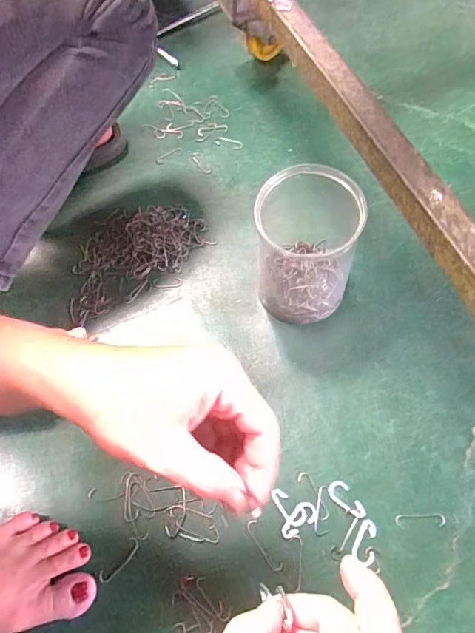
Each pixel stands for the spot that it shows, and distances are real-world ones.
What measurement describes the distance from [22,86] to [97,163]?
0.261 m

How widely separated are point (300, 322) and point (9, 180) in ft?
1.040

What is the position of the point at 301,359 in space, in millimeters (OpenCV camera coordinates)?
(68, 46, 476)

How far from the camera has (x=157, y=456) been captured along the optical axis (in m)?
0.207

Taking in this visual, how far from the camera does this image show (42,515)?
41.5cm

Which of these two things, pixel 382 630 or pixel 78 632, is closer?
pixel 382 630

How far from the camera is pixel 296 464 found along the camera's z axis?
0.424 meters

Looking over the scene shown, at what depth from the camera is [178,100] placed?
711 mm

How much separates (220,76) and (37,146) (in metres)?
0.438

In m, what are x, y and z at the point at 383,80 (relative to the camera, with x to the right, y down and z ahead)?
(0.228, -0.368, 0.701)

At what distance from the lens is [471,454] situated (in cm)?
41.7

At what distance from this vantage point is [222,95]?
70.8cm

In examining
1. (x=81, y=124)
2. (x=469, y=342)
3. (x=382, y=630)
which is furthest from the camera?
(x=469, y=342)

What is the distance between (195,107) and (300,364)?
454 millimetres

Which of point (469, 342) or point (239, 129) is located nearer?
point (469, 342)

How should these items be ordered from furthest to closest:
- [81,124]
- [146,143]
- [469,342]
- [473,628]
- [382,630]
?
[146,143], [469,342], [81,124], [473,628], [382,630]

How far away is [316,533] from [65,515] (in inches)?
9.03

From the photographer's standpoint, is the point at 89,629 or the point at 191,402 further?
the point at 89,629

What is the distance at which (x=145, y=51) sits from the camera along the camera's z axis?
0.442 metres

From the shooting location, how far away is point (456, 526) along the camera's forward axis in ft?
1.282

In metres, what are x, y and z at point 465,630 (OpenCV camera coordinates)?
(0.180, 0.249, 0.355)

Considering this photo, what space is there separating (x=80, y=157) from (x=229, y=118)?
313 mm

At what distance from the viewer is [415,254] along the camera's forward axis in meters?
0.538
